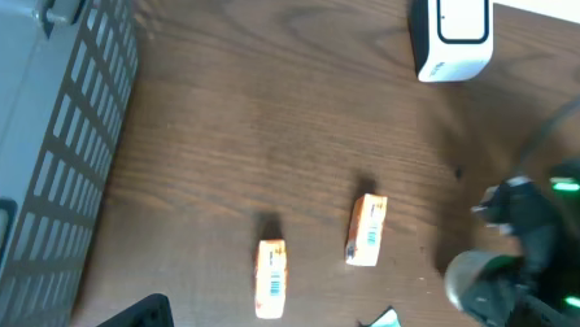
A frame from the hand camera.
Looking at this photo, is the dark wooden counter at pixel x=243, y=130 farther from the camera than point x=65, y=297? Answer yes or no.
yes
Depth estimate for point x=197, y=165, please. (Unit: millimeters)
485 mm
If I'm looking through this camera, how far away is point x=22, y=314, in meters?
0.276 m
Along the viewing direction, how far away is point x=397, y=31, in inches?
22.1 in
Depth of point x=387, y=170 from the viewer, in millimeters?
514 mm
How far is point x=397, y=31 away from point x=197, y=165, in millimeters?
316 mm
